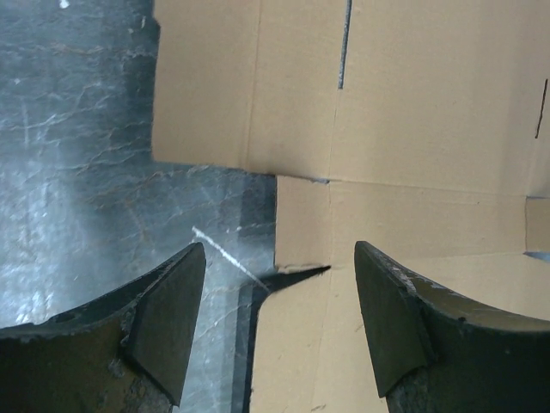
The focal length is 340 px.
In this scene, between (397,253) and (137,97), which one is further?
(397,253)

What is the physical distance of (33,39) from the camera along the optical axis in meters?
0.145

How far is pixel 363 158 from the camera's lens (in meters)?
0.240

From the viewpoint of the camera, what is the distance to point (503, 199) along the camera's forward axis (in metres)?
0.332

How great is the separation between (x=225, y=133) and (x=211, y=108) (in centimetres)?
1.5

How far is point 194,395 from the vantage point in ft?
0.671

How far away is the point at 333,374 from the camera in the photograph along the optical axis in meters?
0.256

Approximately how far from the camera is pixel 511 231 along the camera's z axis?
0.344 m

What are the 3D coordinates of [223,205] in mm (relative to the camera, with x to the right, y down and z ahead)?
(-33, 0, 196)

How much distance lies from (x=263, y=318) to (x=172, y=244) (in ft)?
0.226

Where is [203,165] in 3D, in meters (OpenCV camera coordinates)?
(-0.043, -0.022, 0.187)

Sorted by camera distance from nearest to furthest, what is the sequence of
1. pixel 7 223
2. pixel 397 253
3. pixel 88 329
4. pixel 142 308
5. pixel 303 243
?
pixel 88 329 → pixel 142 308 → pixel 7 223 → pixel 303 243 → pixel 397 253

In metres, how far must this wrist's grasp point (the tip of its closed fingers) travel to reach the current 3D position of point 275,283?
0.078

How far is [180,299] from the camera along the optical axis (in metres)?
0.114

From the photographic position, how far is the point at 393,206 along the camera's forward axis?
10.23 inches

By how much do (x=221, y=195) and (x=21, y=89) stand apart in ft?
0.341

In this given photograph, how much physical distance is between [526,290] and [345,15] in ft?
1.143

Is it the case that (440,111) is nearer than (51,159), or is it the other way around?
(51,159)

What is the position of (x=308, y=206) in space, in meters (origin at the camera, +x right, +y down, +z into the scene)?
(0.018, 0.000, 0.220)

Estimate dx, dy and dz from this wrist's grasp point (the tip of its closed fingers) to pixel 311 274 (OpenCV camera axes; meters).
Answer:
(0.024, 0.028, 0.083)

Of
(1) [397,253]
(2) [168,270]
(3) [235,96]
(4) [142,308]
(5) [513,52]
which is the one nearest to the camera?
(4) [142,308]

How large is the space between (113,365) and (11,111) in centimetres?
13.5

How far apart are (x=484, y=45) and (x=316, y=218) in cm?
21.9

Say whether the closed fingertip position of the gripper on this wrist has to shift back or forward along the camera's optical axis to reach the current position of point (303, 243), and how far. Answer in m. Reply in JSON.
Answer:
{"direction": "forward", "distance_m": 0.063}

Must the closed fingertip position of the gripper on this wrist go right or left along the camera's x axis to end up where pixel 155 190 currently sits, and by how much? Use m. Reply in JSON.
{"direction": "left", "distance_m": 0.064}

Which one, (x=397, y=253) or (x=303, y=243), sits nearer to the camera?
(x=303, y=243)

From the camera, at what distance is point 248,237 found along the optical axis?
0.207 meters
